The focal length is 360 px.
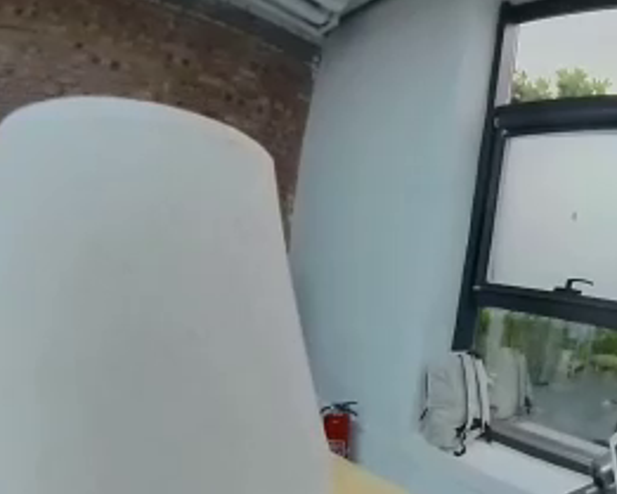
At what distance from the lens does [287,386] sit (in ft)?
0.51

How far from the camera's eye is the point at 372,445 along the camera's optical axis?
4.929 feet

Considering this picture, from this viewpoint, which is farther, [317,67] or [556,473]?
[317,67]

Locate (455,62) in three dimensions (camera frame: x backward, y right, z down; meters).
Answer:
(-1.530, 0.583, -0.861)

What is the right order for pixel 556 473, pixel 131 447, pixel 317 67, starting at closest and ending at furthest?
pixel 131 447
pixel 556 473
pixel 317 67

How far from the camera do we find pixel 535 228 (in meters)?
1.34

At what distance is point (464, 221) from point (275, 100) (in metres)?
1.39

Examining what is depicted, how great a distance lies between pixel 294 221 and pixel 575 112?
1626 millimetres

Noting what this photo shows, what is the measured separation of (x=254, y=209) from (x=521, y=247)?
1.52 meters

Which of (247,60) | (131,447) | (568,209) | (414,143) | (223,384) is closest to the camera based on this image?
(131,447)

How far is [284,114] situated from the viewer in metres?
2.33

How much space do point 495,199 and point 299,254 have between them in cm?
117.1

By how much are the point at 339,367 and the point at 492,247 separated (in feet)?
3.19

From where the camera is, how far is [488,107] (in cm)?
159.1

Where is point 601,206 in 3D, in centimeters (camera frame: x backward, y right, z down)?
(-112.2, 109.4, -23.8)

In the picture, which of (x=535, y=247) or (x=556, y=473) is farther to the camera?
(x=535, y=247)

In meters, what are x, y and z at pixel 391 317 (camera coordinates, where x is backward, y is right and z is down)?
(-1.545, 0.355, 0.305)

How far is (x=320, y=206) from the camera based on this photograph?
212.7cm

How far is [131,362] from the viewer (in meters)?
0.12

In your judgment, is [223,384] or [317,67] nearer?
[223,384]

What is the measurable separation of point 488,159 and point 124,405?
173.8 centimetres

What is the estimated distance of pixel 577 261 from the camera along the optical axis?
1158mm

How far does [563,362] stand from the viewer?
1164 mm
